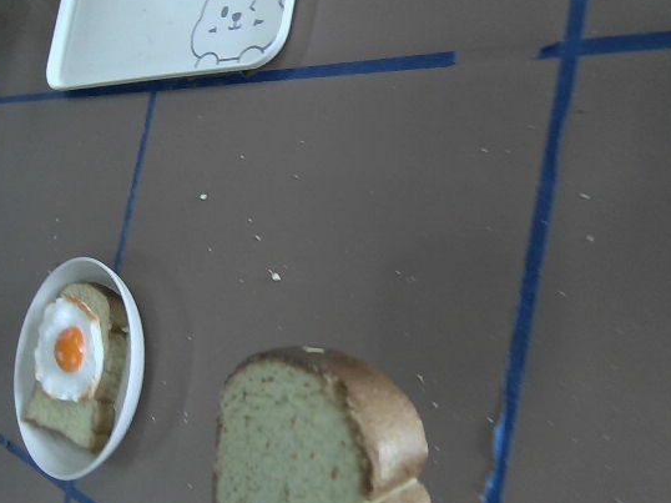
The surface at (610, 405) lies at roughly 29.2 centimetres from the camera.
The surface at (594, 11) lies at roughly 32.9 centimetres from the camera.
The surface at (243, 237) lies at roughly 46.4 centimetres from the camera.
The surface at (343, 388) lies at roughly 16.0 centimetres from the camera.
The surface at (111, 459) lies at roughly 51.7 centimetres from the camera.
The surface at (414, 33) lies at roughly 39.8 centimetres from the camera.
